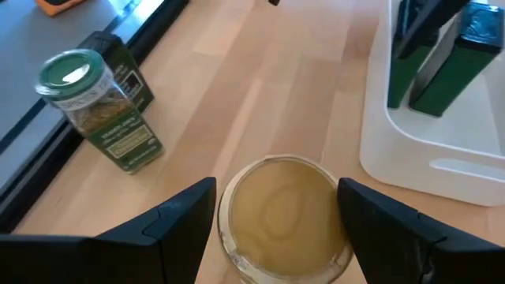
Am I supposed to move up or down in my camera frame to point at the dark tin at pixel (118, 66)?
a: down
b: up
b
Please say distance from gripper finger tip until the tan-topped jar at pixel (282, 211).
0.9cm
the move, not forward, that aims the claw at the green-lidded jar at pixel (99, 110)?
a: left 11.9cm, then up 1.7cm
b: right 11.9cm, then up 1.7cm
a
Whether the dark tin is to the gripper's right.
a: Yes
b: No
b
